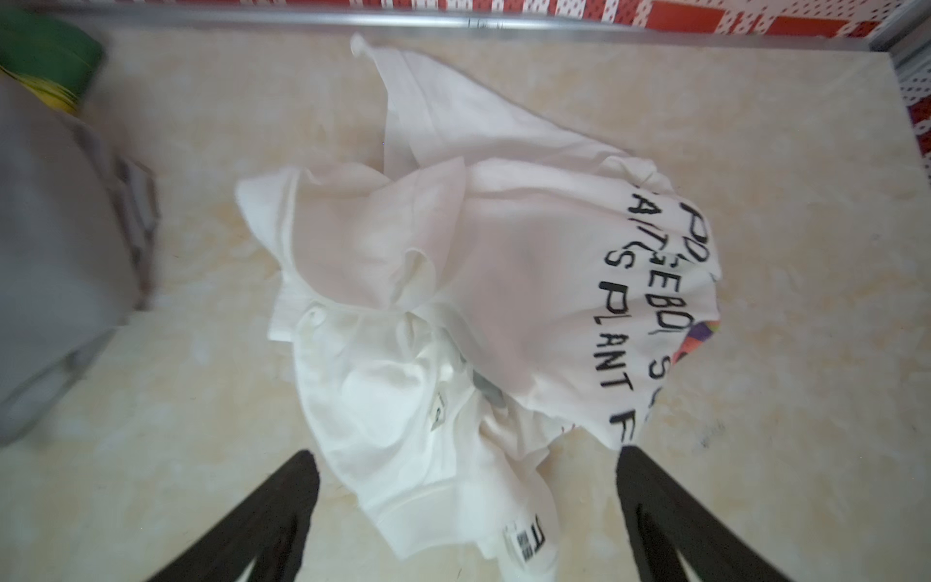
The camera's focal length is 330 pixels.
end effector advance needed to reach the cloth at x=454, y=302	7 centimetres
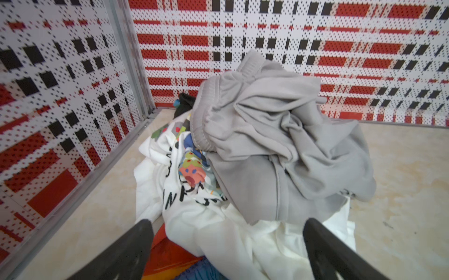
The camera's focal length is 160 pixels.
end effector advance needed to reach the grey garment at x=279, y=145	7 centimetres
